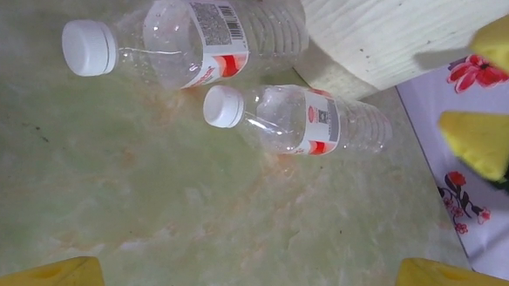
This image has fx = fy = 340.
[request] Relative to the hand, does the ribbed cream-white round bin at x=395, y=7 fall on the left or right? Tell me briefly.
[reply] My answer: right.
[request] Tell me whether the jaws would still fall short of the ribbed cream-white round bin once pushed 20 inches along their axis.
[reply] nope
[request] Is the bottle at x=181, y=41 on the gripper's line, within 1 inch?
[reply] nope
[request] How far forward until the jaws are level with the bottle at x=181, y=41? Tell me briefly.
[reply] Something like 6.2 inches.
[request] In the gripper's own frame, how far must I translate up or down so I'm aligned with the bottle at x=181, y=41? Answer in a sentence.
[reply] Shift 0.9 inches up.
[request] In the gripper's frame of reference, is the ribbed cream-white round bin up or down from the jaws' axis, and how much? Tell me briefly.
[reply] Roughly 1.2 inches up.
